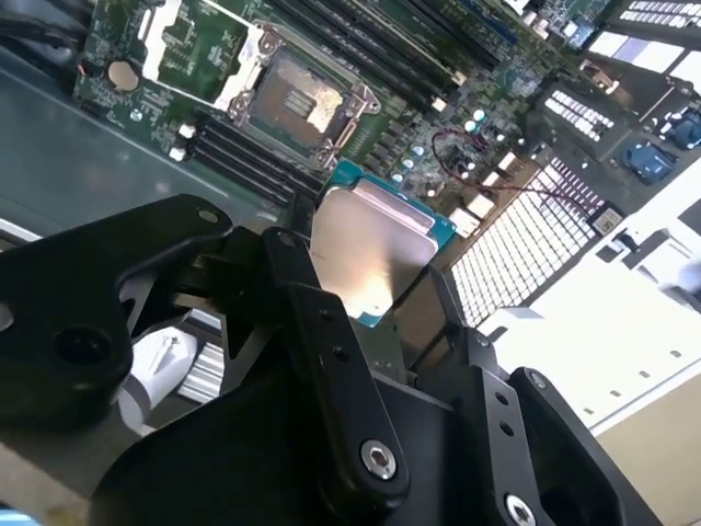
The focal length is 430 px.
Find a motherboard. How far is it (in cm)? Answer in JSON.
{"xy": [254, 92], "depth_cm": 30.7}
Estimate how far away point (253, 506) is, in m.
0.057
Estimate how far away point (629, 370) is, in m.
0.493
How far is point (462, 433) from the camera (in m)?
0.084
